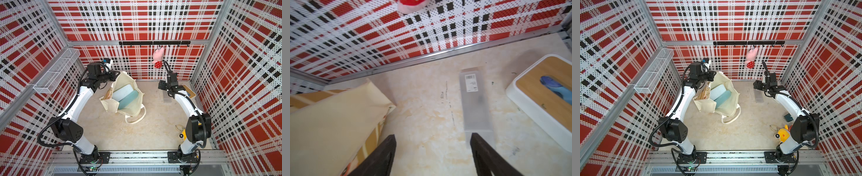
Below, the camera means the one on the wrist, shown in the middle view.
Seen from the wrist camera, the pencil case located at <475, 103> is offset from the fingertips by 5.1 inches to the right.
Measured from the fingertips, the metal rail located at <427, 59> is 15.0 inches away.
